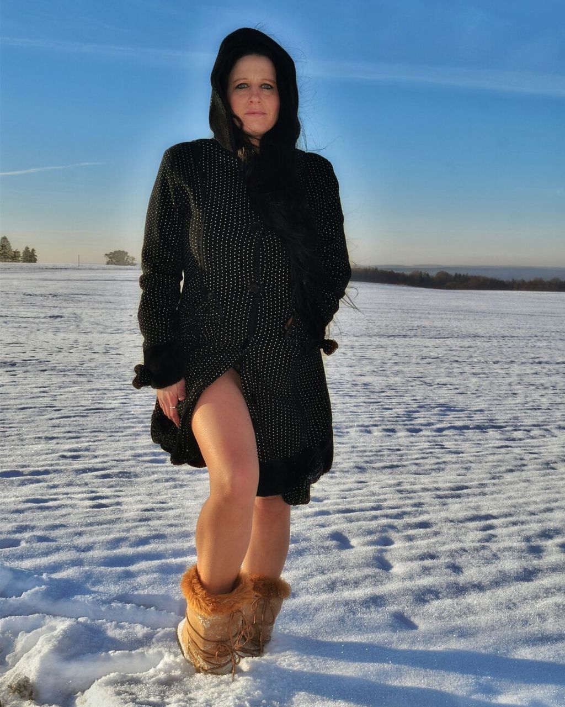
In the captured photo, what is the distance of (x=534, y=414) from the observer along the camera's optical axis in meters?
6.86

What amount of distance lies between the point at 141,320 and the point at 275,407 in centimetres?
53

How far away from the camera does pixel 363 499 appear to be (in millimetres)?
4164

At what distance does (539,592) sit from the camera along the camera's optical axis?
3023 millimetres

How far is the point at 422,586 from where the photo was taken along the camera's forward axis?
9.96 ft

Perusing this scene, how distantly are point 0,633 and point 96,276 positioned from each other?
1233 inches

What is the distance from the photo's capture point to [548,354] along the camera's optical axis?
11.5 metres

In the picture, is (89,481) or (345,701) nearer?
(345,701)

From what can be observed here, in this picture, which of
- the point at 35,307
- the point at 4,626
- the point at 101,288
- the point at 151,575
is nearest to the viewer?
the point at 4,626

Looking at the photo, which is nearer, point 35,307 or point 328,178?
point 328,178

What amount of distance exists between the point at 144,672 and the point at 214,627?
275 millimetres

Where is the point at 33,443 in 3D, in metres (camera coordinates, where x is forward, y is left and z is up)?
(4.99, 1.76, -0.63)

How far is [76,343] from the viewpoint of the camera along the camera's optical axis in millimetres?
10500

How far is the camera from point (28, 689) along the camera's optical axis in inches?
86.1

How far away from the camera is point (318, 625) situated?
267 cm

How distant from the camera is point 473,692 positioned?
2252 mm

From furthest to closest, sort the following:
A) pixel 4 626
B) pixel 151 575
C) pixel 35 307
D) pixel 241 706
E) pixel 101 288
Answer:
pixel 101 288, pixel 35 307, pixel 151 575, pixel 4 626, pixel 241 706

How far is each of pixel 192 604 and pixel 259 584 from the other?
0.27 meters

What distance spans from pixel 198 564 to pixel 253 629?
312mm

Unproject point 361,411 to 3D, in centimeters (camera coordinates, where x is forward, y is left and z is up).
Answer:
(663, -74, -55)

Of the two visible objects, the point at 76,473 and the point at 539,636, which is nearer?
the point at 539,636

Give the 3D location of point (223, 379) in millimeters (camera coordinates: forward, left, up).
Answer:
(2266, 190, -82)

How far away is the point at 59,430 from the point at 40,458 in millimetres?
760
